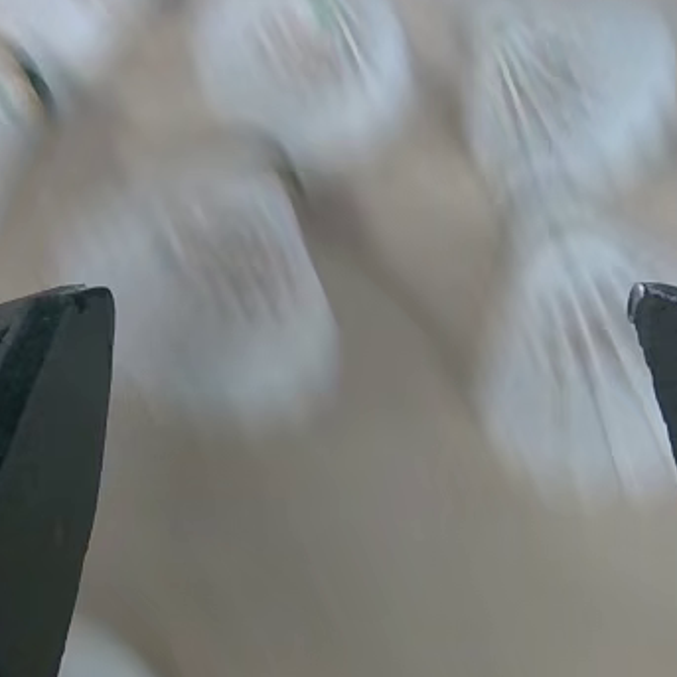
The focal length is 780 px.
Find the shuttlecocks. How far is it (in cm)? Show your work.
Pixel: (299, 58)
Edges: (197, 68), (412, 78)
Apparent size = √((412 - 197)² + (78 - 68)²) = 215 px
Actual size ≈ 6.8 cm
Depth = focal length × actual size / apparent size = 780 × 6.8 / 215 = 24.7 cm
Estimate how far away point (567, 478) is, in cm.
16.3
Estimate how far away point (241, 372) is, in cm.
17.7
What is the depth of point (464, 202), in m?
0.22
